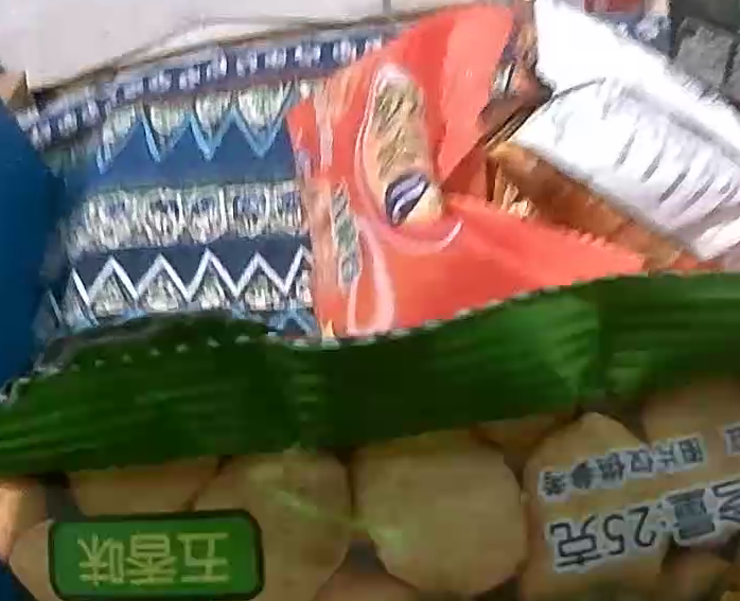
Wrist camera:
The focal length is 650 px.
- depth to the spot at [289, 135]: 10.0 inches
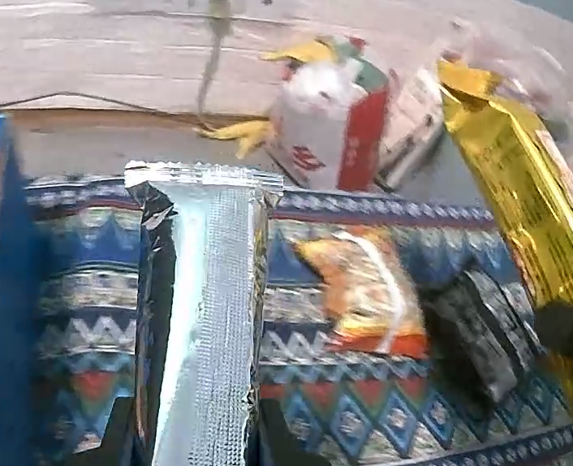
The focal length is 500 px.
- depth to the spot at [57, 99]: 34.3 inches
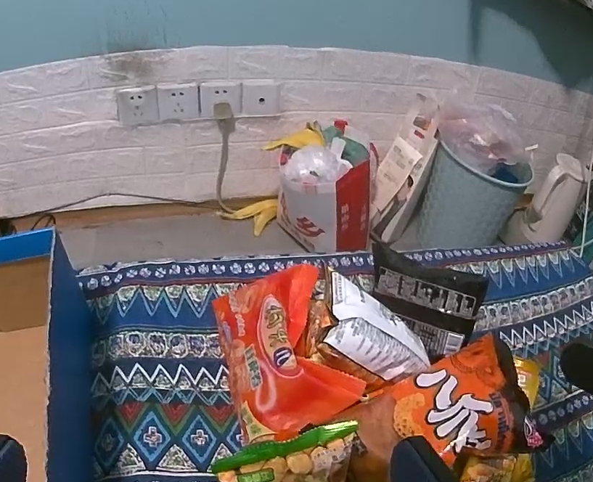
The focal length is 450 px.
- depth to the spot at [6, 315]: 13.2 inches
